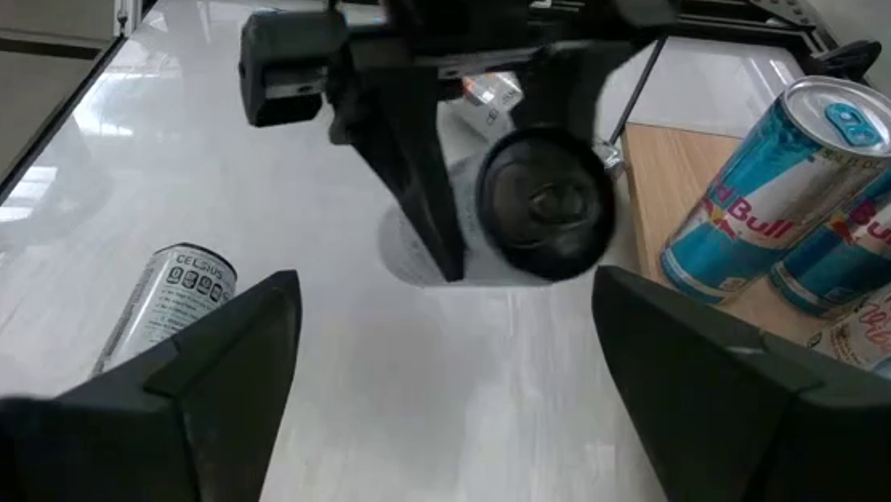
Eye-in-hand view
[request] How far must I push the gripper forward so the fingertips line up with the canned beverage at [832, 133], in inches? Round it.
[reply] 5 in or so.
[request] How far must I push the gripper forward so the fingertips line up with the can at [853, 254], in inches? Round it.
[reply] 6 in or so.
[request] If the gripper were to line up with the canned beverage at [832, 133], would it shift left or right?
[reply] Right!
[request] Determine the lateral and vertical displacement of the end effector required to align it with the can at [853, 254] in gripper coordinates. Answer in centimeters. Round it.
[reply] Go 23 cm to the right and 6 cm down.
